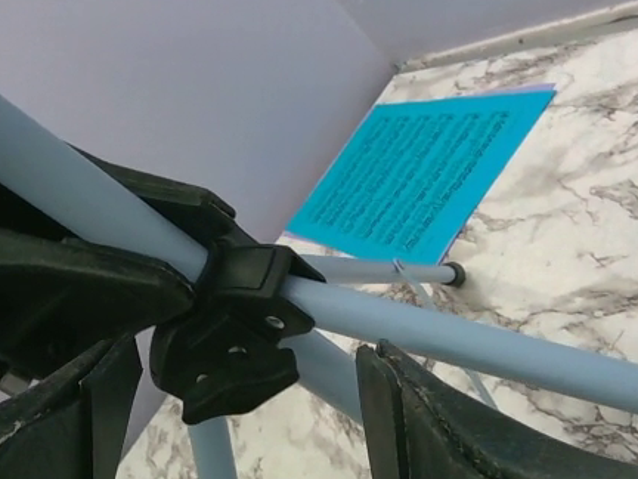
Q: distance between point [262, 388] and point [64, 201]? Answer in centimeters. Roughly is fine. Just about 7 centimeters.
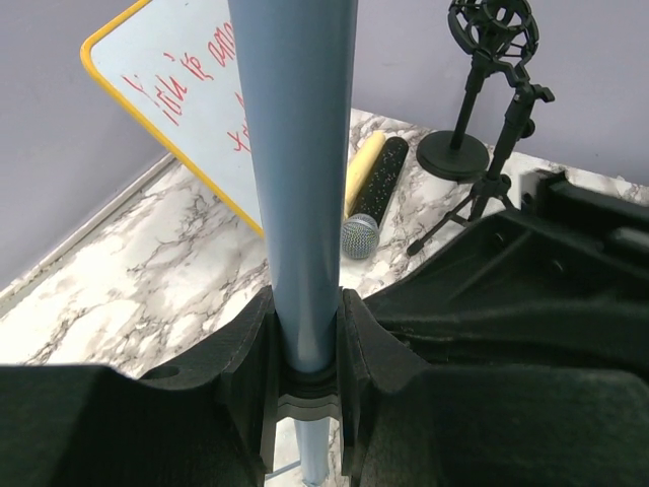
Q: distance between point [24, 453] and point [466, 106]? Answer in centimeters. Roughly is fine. Just about 61 centimeters.
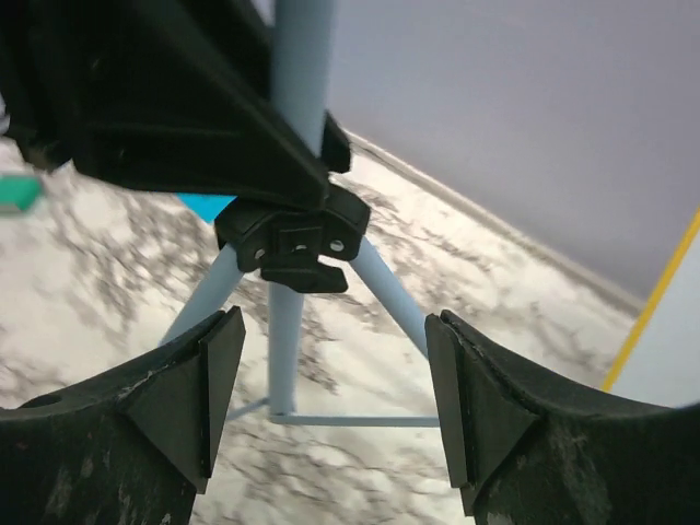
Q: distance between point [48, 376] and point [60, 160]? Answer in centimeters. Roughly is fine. Just about 30 centimeters.
